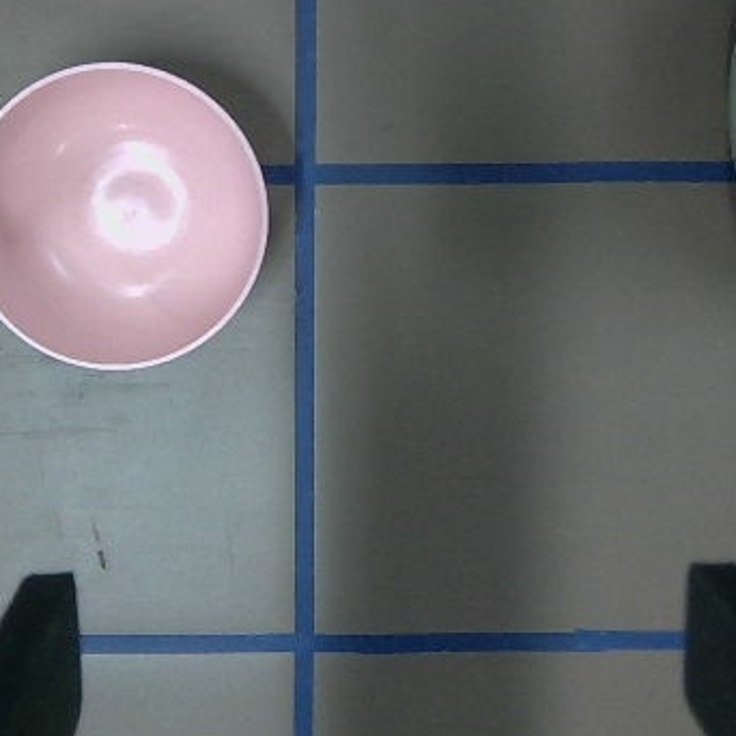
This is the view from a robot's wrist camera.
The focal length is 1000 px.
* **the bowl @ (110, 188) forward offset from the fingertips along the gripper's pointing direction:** 32.7 cm
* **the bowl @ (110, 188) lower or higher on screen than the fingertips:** higher
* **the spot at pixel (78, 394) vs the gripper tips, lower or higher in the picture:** higher
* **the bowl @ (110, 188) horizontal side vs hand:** left
